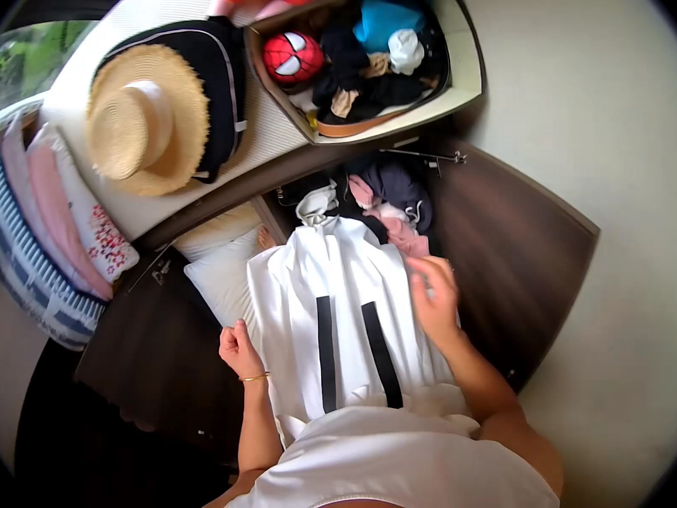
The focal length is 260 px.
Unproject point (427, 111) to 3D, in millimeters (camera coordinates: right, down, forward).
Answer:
(154, -244, 381)

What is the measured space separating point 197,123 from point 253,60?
0.17m

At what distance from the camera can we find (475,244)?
55.8cm

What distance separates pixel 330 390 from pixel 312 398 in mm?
56

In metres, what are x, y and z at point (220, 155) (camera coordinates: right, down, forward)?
(-0.241, -0.200, 0.466)

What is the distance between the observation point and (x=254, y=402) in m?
0.37

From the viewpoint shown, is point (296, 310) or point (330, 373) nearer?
point (330, 373)

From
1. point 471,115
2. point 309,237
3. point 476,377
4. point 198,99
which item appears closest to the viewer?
point 476,377

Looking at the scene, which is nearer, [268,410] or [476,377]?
[476,377]

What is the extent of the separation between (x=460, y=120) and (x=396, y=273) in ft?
1.29

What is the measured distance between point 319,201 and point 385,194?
20.2 cm

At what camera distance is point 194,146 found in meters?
0.41

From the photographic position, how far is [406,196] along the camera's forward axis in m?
0.72

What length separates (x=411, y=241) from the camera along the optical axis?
822 millimetres

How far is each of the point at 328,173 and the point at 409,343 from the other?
52.6cm

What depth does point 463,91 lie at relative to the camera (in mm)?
372

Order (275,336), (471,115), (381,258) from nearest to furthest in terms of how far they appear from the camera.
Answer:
1. (471,115)
2. (275,336)
3. (381,258)

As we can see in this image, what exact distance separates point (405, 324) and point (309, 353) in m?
0.21

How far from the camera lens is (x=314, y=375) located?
1.590 ft

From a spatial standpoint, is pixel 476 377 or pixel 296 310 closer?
pixel 476 377

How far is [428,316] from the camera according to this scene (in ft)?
1.18

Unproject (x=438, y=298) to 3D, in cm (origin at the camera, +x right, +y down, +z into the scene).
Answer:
(14.2, 6.3, 34.7)

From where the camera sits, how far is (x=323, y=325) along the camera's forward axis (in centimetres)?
55.0
